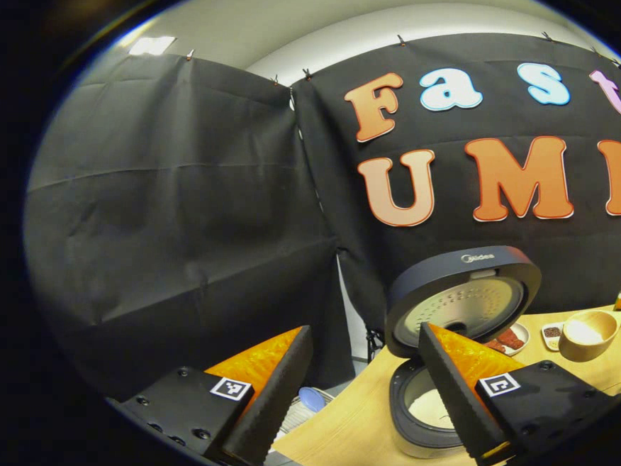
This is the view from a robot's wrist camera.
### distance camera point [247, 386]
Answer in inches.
2.8 inches.

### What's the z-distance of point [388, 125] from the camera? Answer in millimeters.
767 millimeters.

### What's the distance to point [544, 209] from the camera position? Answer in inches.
15.6 inches.

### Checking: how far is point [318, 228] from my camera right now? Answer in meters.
1.041 meters.

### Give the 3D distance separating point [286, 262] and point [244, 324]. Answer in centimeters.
30.7 centimeters.

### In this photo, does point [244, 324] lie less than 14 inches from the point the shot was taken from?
Nope.

